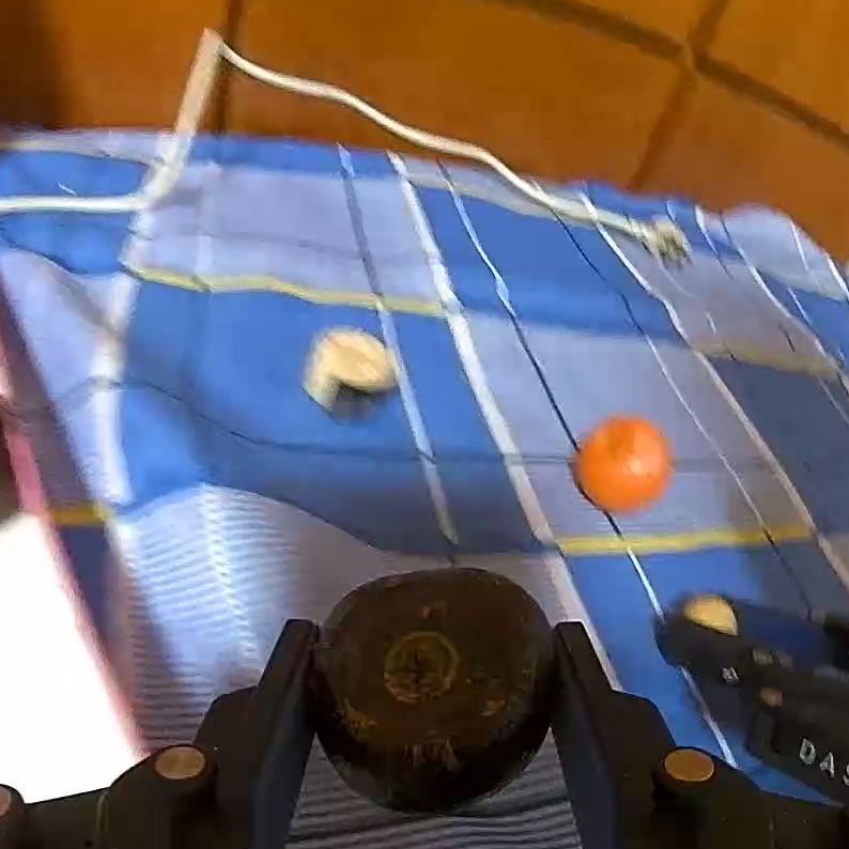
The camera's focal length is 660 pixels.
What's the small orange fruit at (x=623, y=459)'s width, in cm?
Looks like 4.0 cm.
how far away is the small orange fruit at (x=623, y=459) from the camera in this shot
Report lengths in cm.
Somewhere near 26.0 cm.
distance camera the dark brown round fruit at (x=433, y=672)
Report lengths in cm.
Maybe 10.0 cm.
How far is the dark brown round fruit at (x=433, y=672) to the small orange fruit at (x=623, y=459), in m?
Close to 0.181 m.
